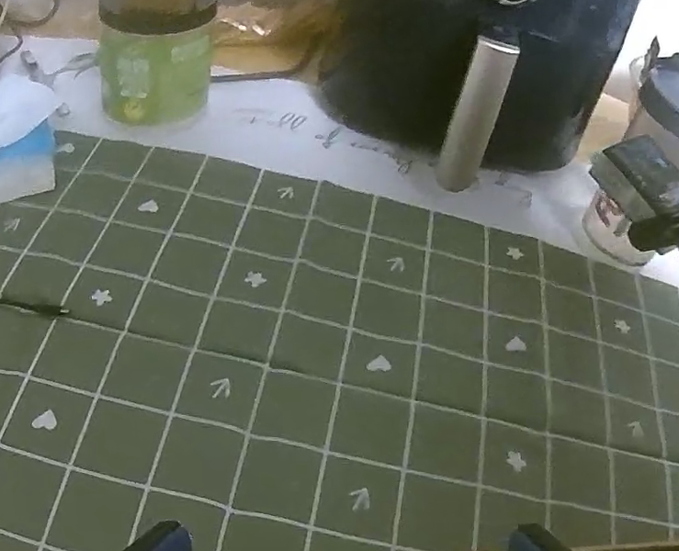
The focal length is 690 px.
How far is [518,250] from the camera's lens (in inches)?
21.01

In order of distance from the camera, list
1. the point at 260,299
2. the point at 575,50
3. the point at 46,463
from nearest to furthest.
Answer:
1. the point at 46,463
2. the point at 260,299
3. the point at 575,50

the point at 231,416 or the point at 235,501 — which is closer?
the point at 235,501

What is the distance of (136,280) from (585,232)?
1.181ft

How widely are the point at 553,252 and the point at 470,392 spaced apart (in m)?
0.174

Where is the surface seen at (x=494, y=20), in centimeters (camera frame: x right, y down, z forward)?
(11.3, -19.3, 47.8)

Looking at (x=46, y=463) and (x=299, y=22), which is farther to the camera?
(x=299, y=22)

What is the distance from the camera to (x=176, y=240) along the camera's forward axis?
47.3cm

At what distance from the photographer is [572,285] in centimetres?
51.9

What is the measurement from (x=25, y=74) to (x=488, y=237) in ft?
1.477

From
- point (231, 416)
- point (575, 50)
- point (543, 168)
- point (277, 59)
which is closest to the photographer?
point (231, 416)

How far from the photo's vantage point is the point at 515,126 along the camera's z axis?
21.61 inches

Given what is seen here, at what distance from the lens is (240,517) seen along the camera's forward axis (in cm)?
34.4

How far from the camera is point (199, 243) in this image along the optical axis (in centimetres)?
47.3

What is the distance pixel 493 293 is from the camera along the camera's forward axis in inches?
19.53

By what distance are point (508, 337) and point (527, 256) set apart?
9.2 centimetres

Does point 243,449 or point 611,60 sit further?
point 611,60

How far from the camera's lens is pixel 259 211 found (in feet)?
1.666

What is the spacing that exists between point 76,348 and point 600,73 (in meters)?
0.454

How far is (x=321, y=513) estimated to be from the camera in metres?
0.354

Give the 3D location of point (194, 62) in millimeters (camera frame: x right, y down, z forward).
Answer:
(-114, -171, 519)

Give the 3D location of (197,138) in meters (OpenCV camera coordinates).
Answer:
(-0.118, -0.116, 0.556)

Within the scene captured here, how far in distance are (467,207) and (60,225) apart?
0.320 meters
